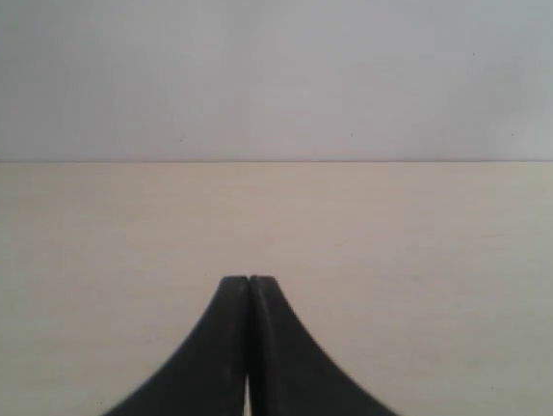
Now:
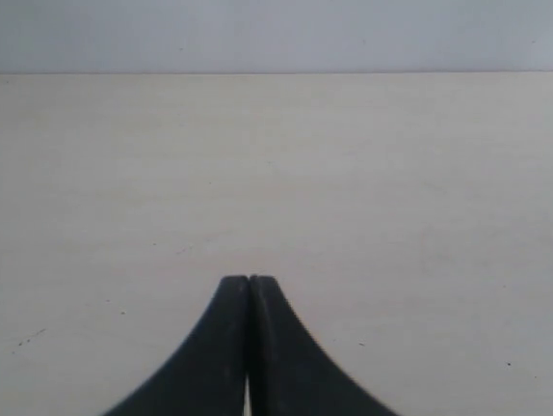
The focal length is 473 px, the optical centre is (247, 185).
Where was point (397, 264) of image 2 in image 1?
[387, 364]
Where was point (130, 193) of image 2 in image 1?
[127, 285]
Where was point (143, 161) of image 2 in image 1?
[140, 251]
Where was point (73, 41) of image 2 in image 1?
[79, 131]
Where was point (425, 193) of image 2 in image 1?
[413, 287]
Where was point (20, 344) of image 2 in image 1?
out of view
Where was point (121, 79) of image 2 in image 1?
[123, 166]
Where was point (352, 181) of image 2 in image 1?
[342, 274]
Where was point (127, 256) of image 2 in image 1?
[122, 353]
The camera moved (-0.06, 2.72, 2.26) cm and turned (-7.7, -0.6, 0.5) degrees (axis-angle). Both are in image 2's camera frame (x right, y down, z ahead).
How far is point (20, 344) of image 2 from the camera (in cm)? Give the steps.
Match in image 1: out of view, so can't triangulate
Estimated depth ≈ 31.2 cm
